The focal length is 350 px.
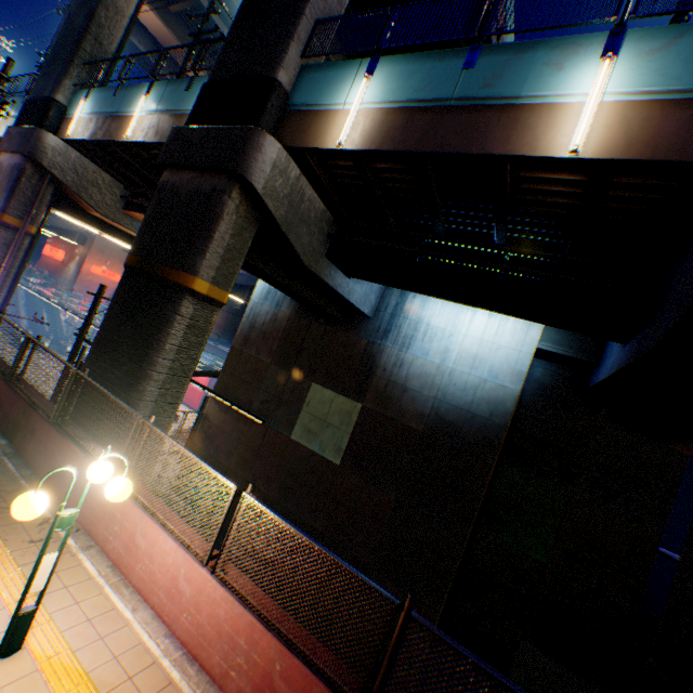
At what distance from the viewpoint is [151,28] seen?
26.8 meters

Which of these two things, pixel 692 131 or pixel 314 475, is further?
pixel 314 475

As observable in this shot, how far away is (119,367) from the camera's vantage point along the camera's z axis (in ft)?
30.7

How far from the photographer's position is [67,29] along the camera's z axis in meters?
17.0

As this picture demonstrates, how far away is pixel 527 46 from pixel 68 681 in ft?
40.4

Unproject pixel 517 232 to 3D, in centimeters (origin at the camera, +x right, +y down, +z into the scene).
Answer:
(460, -308, 934)

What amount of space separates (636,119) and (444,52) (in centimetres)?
436

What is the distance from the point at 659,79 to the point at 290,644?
398 inches

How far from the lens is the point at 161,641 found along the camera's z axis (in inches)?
184

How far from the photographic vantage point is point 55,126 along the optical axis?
1622cm

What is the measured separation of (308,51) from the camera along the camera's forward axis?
991 cm

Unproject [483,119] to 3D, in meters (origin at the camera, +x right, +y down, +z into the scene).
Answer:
(2.81, -4.65, 7.11)

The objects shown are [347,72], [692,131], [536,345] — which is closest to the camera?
[692,131]

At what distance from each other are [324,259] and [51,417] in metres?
8.77

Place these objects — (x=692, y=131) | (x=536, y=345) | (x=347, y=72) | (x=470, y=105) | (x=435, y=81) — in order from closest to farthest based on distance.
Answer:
(x=692, y=131), (x=470, y=105), (x=435, y=81), (x=347, y=72), (x=536, y=345)

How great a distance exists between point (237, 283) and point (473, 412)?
20.3 meters

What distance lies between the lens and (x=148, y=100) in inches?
523

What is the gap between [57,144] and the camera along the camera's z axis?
16.0 m

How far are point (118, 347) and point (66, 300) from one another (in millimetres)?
47361

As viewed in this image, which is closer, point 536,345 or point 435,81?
point 435,81

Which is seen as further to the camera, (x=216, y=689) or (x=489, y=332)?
(x=489, y=332)

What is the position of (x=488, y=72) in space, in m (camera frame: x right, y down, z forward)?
(2.98, -5.75, 7.26)

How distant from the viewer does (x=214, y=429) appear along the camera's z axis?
19844mm
